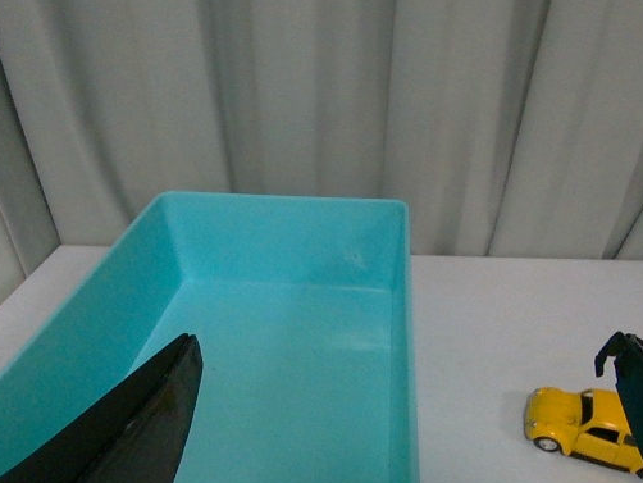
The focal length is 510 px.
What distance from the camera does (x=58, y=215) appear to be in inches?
23.46

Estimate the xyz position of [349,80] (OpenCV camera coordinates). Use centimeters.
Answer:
(2.6, -15.1, 47.6)

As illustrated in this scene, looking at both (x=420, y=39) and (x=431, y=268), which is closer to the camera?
(x=420, y=39)

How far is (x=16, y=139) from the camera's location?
1.742 ft

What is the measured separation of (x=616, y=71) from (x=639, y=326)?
241 mm

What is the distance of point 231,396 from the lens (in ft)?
1.37

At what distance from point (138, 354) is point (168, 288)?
77mm

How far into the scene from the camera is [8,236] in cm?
53.9

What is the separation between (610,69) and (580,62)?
0.03 metres

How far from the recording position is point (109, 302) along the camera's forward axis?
0.42 metres

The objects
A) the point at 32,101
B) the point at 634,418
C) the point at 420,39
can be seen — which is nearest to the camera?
the point at 634,418

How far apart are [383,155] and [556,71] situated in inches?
7.01

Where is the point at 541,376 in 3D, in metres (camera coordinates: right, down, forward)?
(0.189, 0.116, 0.429)

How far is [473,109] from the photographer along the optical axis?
1.557 ft

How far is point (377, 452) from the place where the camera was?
368 mm

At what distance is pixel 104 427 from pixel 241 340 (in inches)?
15.91

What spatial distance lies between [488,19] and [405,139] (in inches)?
5.13

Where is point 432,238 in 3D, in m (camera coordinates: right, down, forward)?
(0.126, -0.003, 0.573)

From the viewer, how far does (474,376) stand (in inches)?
17.01

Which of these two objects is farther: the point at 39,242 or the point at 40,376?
the point at 39,242

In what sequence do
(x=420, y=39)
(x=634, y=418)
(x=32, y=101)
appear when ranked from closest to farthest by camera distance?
(x=634, y=418), (x=420, y=39), (x=32, y=101)

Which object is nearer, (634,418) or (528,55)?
(634,418)

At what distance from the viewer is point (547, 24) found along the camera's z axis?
0.42 m
